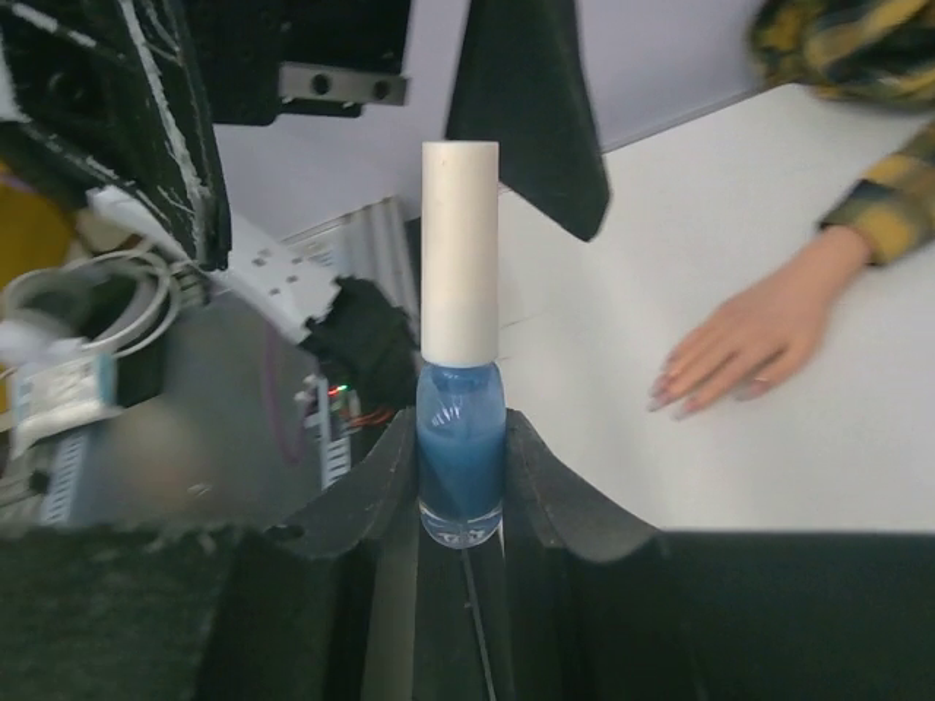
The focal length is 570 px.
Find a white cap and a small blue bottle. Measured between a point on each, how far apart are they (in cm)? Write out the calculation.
White cap: pixel (459, 320), depth ≈ 12.0 cm
Small blue bottle: pixel (459, 395), depth ≈ 12.5 cm
Difference across the image ≈ 1.6 cm
Depth difference = 12.5 − 12.0 = 0.5 cm
Total distance = √(difference across the image² + depth difference²) = √(1.6² + 0.5²) = 1.7 cm
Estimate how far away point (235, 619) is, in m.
0.038
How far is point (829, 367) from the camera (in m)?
0.485
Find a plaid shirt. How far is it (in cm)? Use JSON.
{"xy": [855, 50], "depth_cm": 59.8}
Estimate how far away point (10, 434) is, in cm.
79.0
